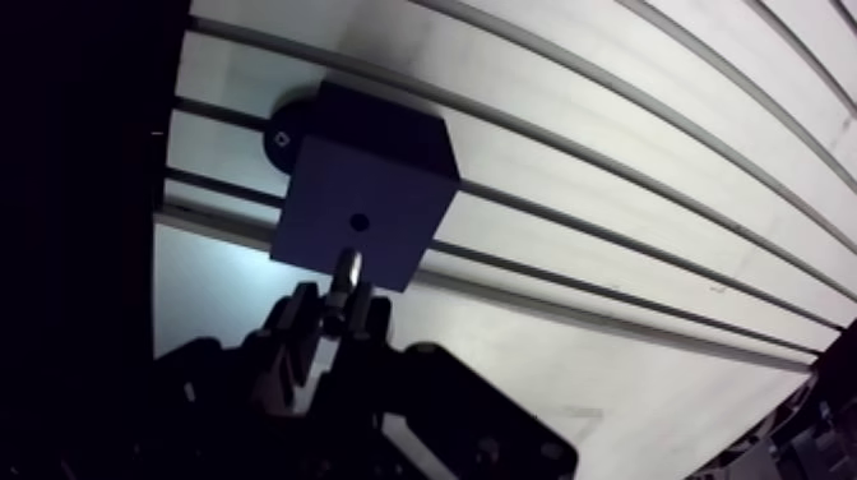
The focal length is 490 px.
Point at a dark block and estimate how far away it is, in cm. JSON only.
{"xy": [376, 179], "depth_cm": 21.9}
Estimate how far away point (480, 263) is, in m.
0.35
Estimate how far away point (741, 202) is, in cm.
32.9
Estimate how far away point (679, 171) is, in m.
0.31
